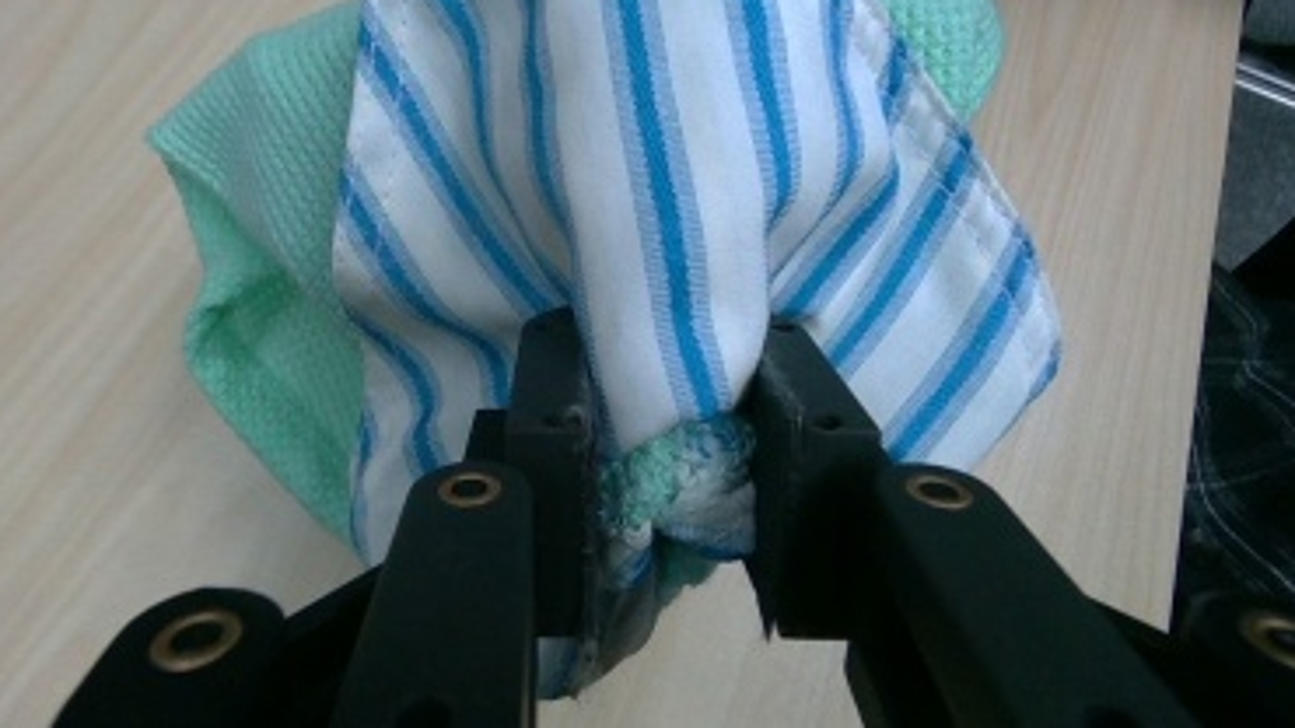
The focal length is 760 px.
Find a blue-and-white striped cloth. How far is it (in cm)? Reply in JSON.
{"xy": [659, 148], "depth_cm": 8.7}
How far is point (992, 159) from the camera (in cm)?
25.6
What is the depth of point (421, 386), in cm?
12.4
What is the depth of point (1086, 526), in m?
0.21
